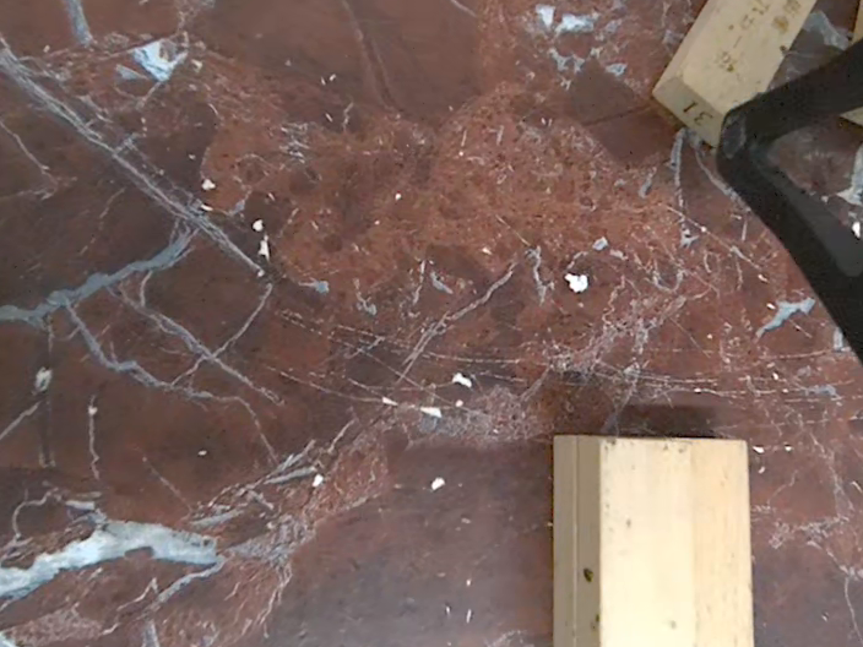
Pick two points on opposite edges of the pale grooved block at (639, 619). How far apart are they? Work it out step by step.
True size ≈ 5.3 cm
Edge pixels: (555, 619), (752, 620)
Size in the image = √((752 - 555)² + (620 - 619)²) = 197 px
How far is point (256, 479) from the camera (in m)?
0.203
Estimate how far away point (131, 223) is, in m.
0.204
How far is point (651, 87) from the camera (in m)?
0.245
